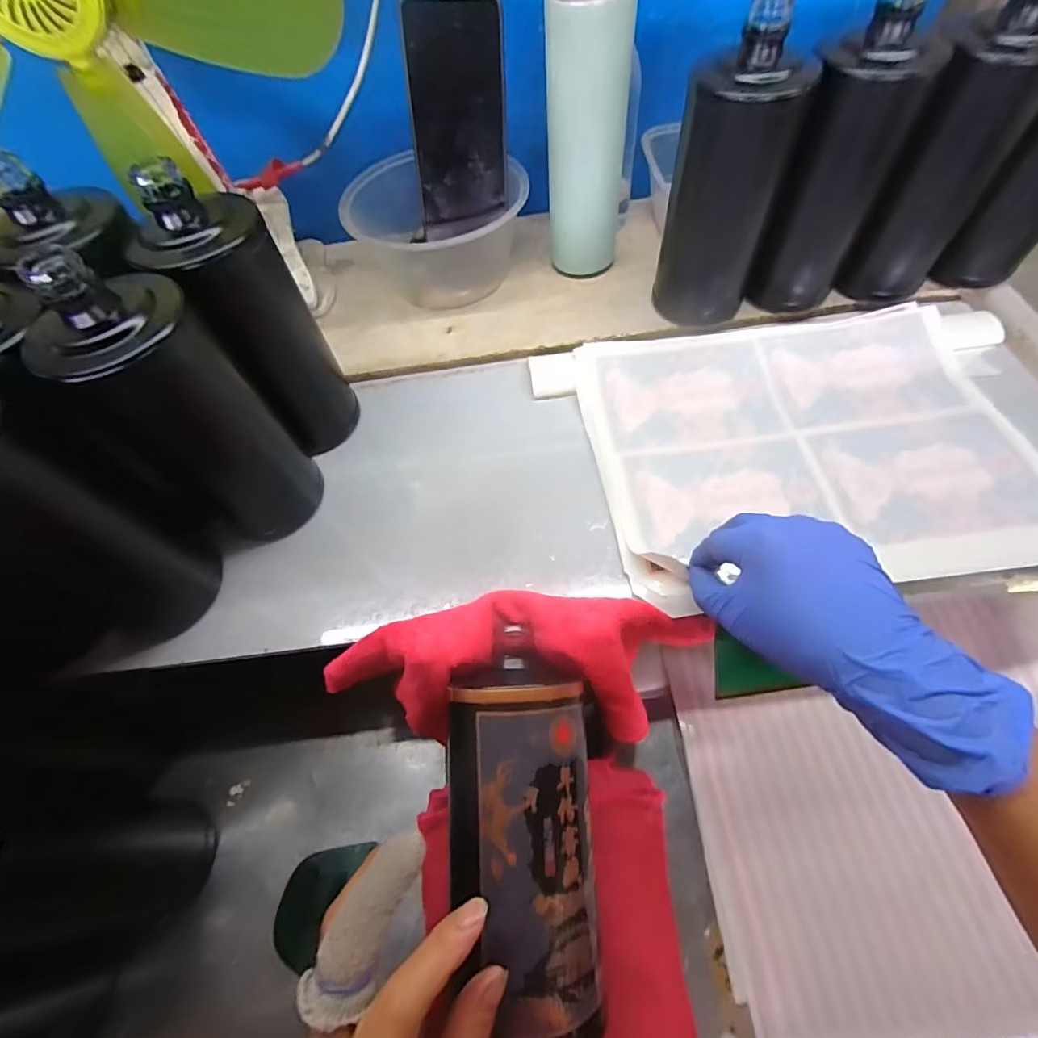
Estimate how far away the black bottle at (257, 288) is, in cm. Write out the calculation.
Edge pixels: (131, 169), (360, 417)
Real size ≈ 23.3 cm
Apparent size = √((360 - 131)² + (417 - 169)²) = 338 px
Focal length ≈ 480 px
Distance from the camera = focal length × real size / apparent size = 480 × 23.3 / 338 = 33.1 cm
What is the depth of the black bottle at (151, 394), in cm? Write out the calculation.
Edge pixels: (17, 264), (317, 509)
Real size ≈ 24.2 cm
Apparent size = √((317 - 17)² + (509 - 264)²) = 387 px
Distance from the camera = focal length × real size / apparent size = 480 × 24.2 / 387 = 30.0 cm
